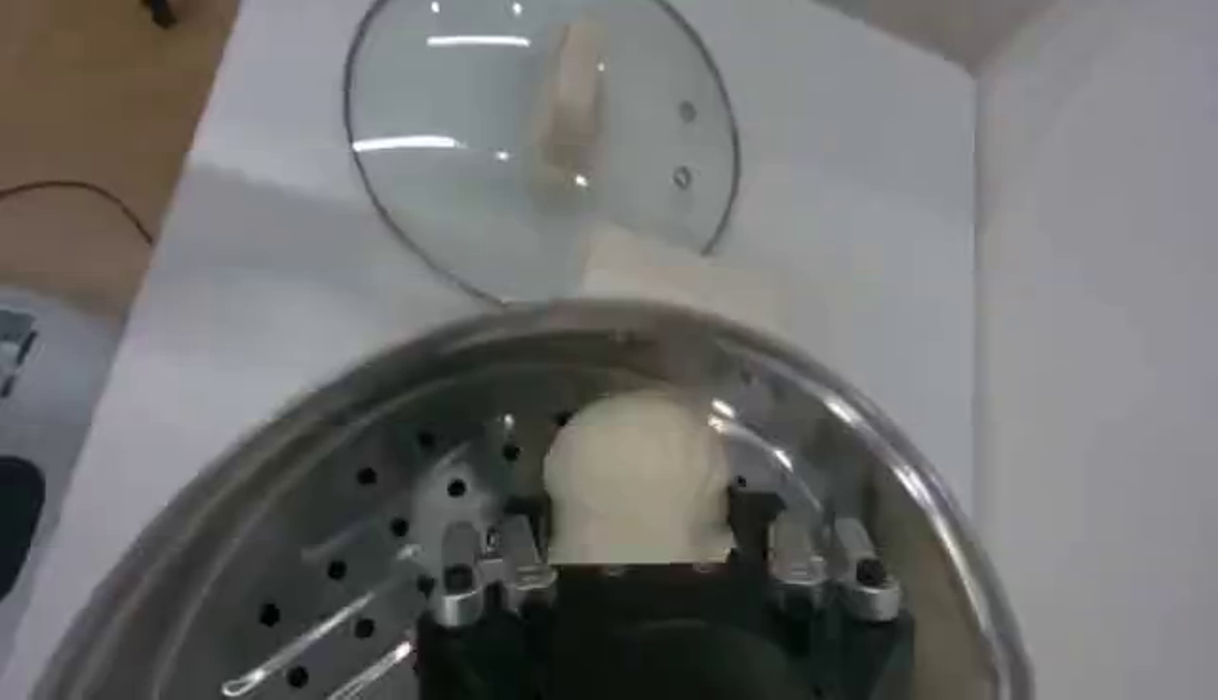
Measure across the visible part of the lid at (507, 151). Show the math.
True span ≈ 27.9 cm
Edge pixels: (354, 151), (737, 151)
Span in pixels = 737 - 354 = 383 px
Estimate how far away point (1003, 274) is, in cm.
53.0
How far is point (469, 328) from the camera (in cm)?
18.6
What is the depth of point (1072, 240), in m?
0.48
